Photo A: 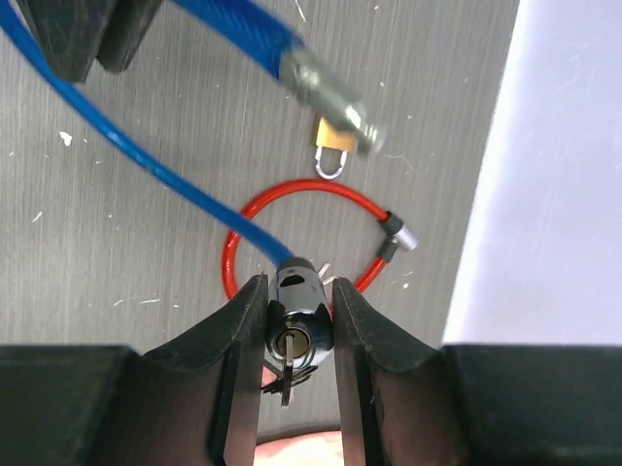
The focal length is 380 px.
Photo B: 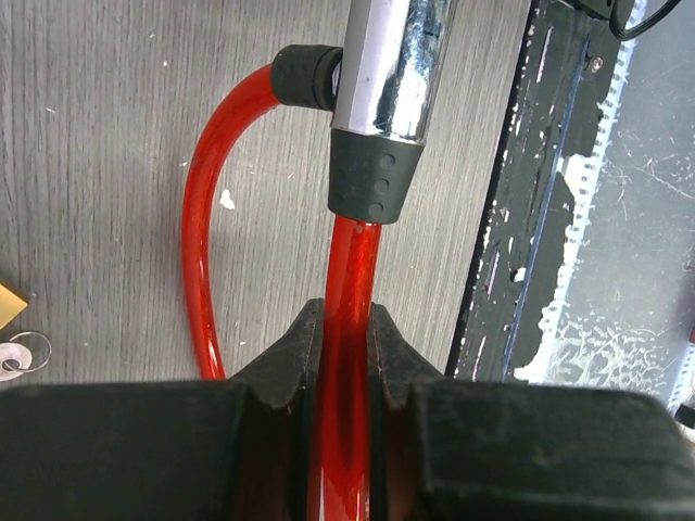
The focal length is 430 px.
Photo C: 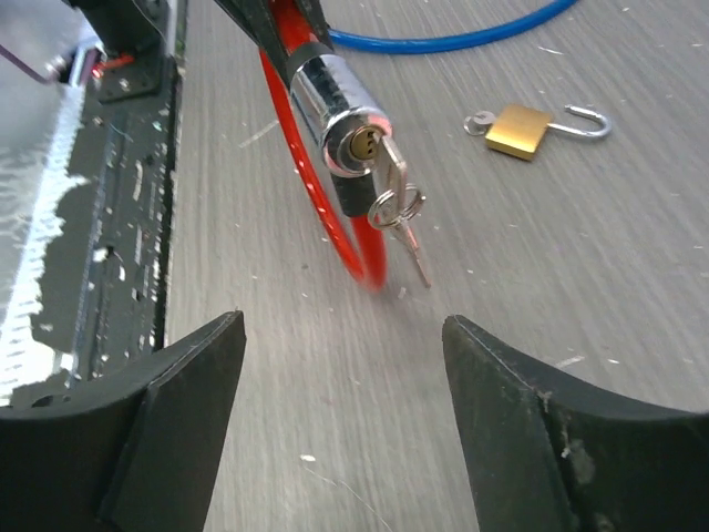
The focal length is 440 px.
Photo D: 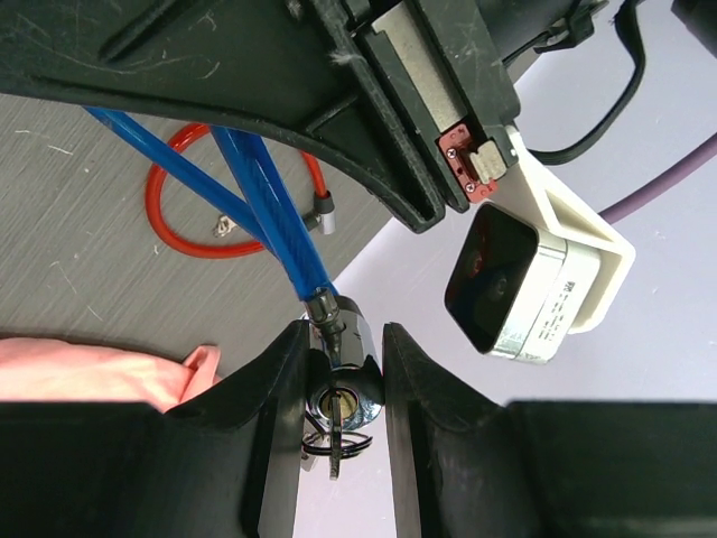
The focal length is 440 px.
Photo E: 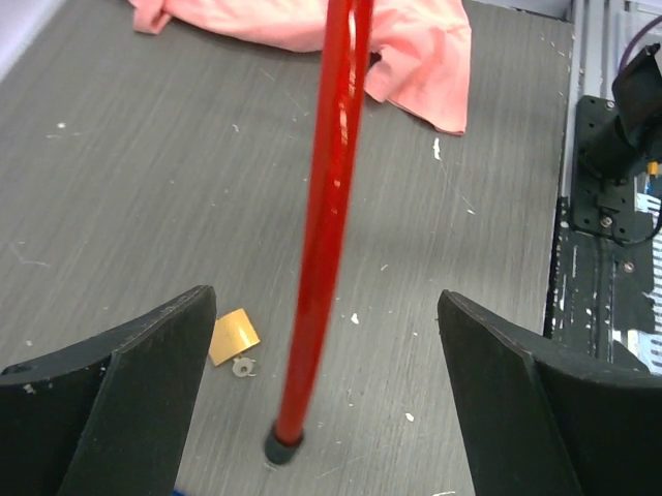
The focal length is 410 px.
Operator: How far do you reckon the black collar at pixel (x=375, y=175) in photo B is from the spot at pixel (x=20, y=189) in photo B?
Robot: Just about 0.161 m.
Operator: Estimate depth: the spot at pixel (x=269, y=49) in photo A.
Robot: 0.097 m from the camera.
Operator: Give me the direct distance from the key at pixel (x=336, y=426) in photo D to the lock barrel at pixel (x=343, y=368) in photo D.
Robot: Looks like 0.016 m.
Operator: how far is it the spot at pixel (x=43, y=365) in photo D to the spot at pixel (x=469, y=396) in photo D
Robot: Estimated: 0.460 m.
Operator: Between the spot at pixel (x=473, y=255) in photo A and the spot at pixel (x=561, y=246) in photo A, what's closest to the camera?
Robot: The spot at pixel (x=561, y=246) in photo A is closest.
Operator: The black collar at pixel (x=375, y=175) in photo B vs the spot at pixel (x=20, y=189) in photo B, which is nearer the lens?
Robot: The black collar at pixel (x=375, y=175) in photo B sits closer.
